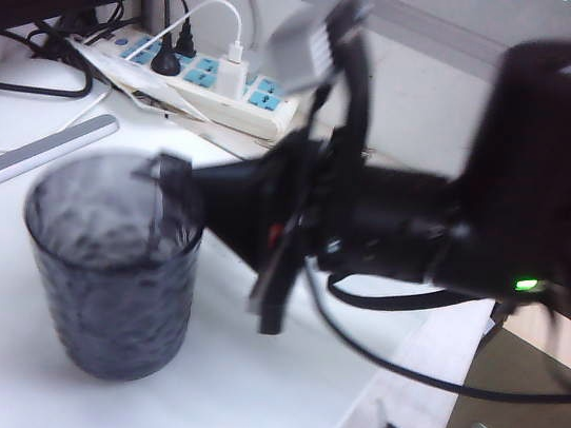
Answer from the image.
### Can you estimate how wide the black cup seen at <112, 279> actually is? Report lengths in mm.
That'd be about 72 mm.

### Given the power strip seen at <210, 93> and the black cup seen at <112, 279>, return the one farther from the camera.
The power strip is further.

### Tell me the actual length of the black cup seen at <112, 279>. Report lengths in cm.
It's 12.3 cm long.

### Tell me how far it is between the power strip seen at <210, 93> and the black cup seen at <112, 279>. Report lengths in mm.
428 mm

